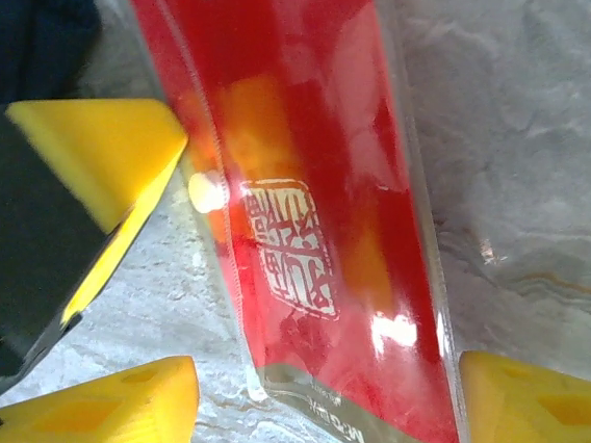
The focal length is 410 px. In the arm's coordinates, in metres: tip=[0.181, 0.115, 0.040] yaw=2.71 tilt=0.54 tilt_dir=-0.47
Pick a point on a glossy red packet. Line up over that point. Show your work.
Glossy red packet: at (276, 60)
Where the gripper would land: (379, 306)
Gap right in the picture ≈ -0.024 m
Gap up in the picture ≈ 0.066 m
Picture right, in the arm's axes = (cos(yaw), sin(yaw)) = (cos(2.71), sin(2.71)) = (-0.908, 0.418)
Picture up, in the arm's axes = (-sin(yaw), cos(yaw)) = (-0.418, -0.908)
Move = gap right · picture right + gap up · picture up = -0.024 · (-0.908, 0.418) + 0.066 · (-0.418, -0.908) = (-0.006, -0.070) m
New position = tip + move = (0.181, 0.115) + (-0.006, -0.070) = (0.175, 0.045) m
Distance to move = √((-0.006)² + (-0.070)²) = 0.070 m
Already lined up (within 0.02 m)? 0.070 ≥ 0.02, so no
